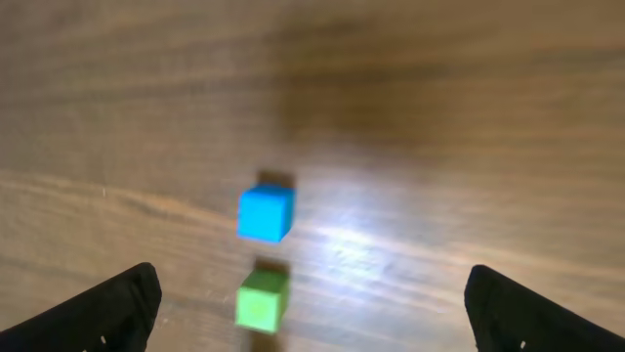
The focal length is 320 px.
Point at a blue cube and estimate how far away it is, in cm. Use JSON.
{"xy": [264, 212], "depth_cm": 18.5}
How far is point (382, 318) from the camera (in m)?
0.21
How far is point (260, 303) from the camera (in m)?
0.19
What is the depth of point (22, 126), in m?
0.24
